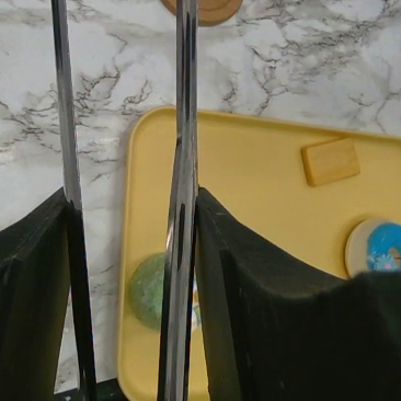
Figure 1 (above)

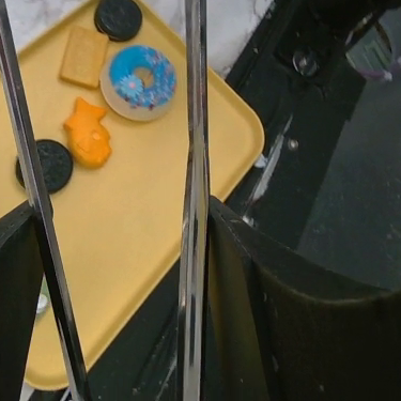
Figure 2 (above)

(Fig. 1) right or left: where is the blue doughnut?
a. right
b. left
a.
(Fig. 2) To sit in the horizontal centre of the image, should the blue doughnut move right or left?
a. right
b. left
a.
